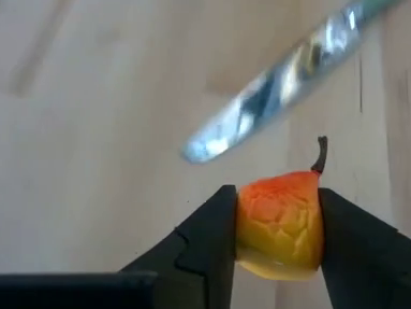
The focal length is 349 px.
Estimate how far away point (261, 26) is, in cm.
19.2
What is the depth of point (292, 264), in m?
0.086
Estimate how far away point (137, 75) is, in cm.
17.6
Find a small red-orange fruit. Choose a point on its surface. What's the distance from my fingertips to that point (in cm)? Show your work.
Where the fingertips would meet: pixel (275, 201), depth ≈ 11.0 cm
Small red-orange fruit: pixel (280, 226), depth ≈ 8.7 cm
Ahead = object depth − fingertip depth = 8.7 − 11.0 = -2.3 cm
Right of the fingertips ≈ -0.1 cm
Down from the fingertips ≈ 0.2 cm
Distance = √(ahead² + right² + down²) = √((-2.3)² + (-0.1)² + 0.2²) = 2.3 cm
